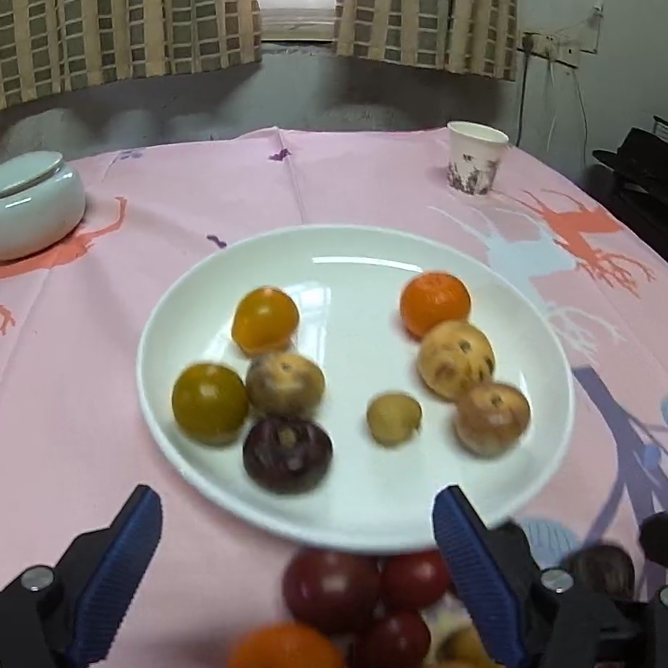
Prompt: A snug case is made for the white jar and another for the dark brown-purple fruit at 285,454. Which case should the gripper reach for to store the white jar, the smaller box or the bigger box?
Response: the bigger box

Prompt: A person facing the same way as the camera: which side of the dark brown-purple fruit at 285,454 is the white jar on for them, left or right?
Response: left

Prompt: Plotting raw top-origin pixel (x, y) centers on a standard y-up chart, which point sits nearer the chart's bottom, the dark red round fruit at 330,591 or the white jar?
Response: the white jar

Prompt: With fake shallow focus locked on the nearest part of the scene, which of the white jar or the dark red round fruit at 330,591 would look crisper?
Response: the dark red round fruit

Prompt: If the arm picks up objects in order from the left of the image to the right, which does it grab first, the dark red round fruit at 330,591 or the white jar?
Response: the white jar

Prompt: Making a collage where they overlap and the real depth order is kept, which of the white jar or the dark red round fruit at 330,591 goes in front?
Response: the dark red round fruit

